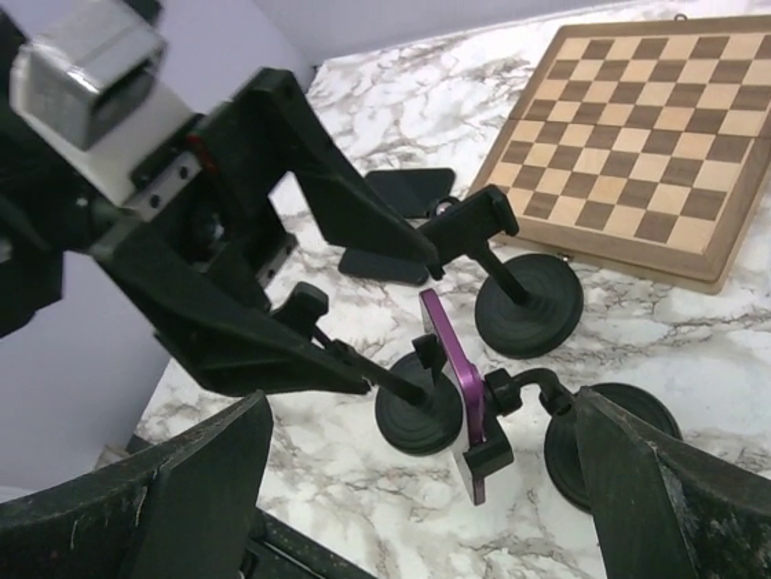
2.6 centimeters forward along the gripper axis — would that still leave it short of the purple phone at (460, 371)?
Yes
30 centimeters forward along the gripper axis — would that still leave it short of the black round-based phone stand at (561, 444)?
No
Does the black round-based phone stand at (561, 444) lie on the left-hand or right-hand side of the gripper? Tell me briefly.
Right, that's it.
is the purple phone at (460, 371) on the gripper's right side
Yes
